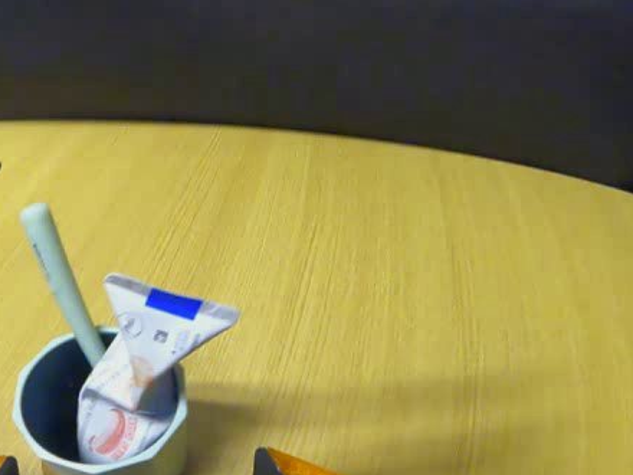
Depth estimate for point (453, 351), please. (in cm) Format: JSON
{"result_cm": 33.9}
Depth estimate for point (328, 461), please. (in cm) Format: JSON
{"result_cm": 26.5}
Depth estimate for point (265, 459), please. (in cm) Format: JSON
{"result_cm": 13.5}
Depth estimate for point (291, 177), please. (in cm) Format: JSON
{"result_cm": 48.5}
